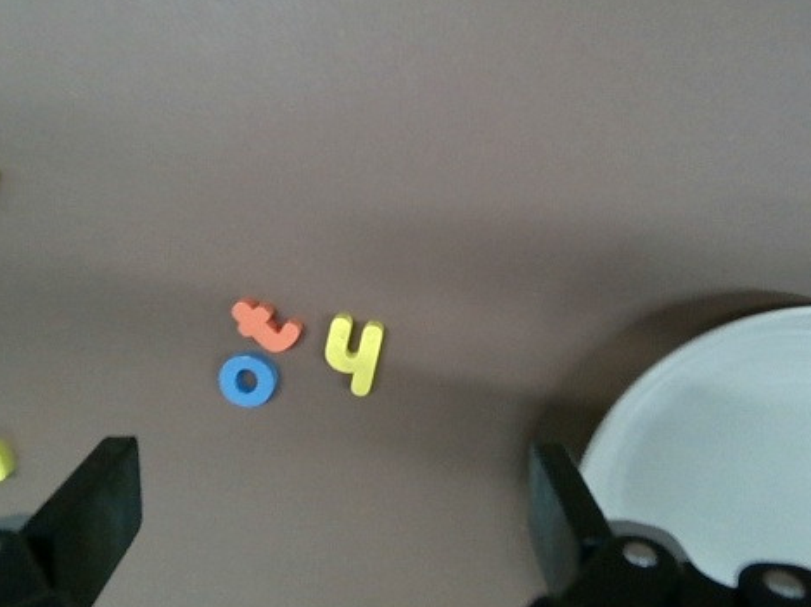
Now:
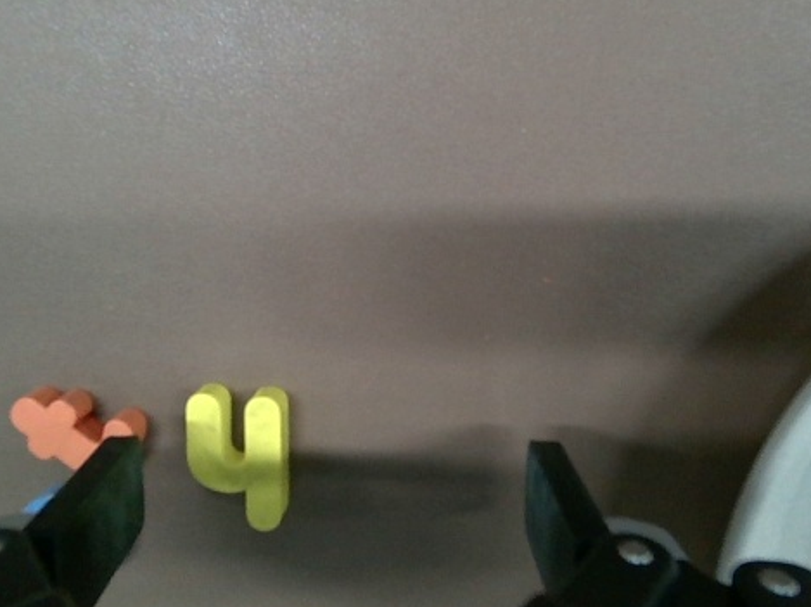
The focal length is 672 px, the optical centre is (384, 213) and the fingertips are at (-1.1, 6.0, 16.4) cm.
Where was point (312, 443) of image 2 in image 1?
[393, 354]
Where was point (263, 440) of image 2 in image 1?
[369, 348]
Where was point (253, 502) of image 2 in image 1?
[356, 379]
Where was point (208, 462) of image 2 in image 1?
[336, 354]
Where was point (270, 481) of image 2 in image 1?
[368, 370]
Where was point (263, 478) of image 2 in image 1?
[364, 368]
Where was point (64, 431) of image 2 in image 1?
[260, 324]
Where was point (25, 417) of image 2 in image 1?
[240, 313]
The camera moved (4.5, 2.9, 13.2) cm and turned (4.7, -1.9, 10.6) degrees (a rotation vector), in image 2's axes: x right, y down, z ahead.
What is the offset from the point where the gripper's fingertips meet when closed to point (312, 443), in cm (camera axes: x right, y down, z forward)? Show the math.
In image 1: (393, 354)
Lens distortion: small
Corrected for the turn = (393, 354) rotated by (-4.7, 1.9, -10.6) degrees = (447, 406)
Shift in x = 447 − 312 = 135 px
Pixels from centre = 447 − 384 = 63 px
Depth = (focal length × move right − pixels from centre × move ahead) ÷ shift = (672 × 4.5 − 63 × 13.2) ÷ 135 = (3024 − 831.6) ÷ 135 = 2192.4 ÷ 135 = 16.2 cm
Right of the camera = (x − centre x) × depth ÷ focal length = (312 − 384) × 16.2 ÷ 672 = -1.7 cm
Down from the camera = (y − centre y) × depth ÷ focal length = (443 − 213) × 16.2 ÷ 672 = 5.5 cm
Offset = (right, down, depth) − fingertips = (-1.7, 5.5, 16.2) − (-1.1, 6.0, 16.4) = (-0.6, -0.5, -0.2) cm
Is that point where the fingertips would close? yes
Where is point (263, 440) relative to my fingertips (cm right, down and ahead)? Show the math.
In image 1: (369, 348)
Lens distortion: small
Corrected for the turn = (369, 348) rotated by (-4.7, 1.9, -10.6) degrees = (422, 405)
Shift in x = 422 − 263 = 159 px
Pixels from centre = 422 − 384 = 38 px
Depth = (focal length × move right − pixels from centre × move ahead) ÷ shift = (672 × 4.5 − 38 × 13.2) ÷ 159 = (3024 − 501.6) ÷ 159 = 2522.4 ÷ 159 = 15.9 cm
Right of the camera = (x − centre x) × depth ÷ focal length = (263 − 384) × 15.9 ÷ 672 = -2.9 cm
Down from the camera = (y − centre y) × depth ÷ focal length = (440 − 213) × 15.9 ÷ 672 = 5.4 cm
Offset = (right, down, depth) − fingertips = (-2.9, 5.4, 15.9) − (-1.1, 6.0, 16.4) = (-1.8, -0.6, -0.5) cm
Is that point where the fingertips would close? yes
